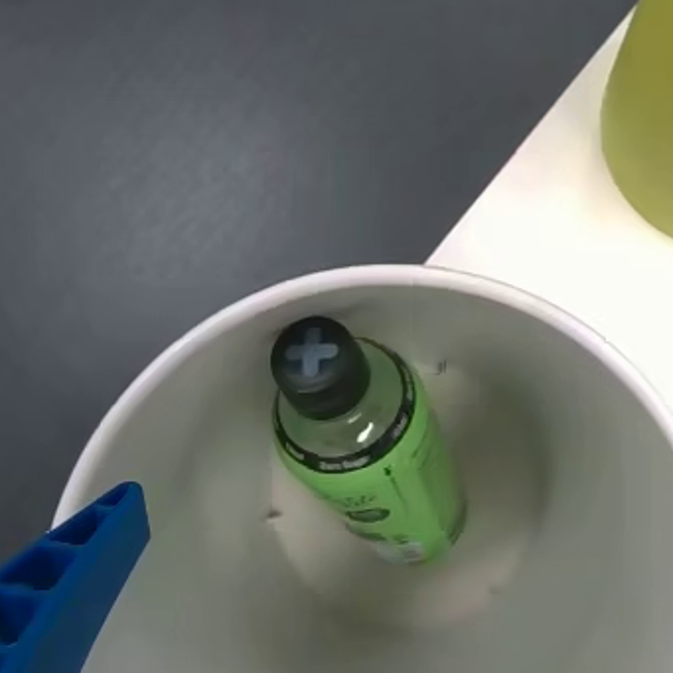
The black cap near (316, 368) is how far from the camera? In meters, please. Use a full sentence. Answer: The black cap near (316, 368) lies at roughly 0.256 m from the camera.
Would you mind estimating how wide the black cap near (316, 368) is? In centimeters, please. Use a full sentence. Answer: The estimated width of the black cap near (316, 368) is 3.5 cm.
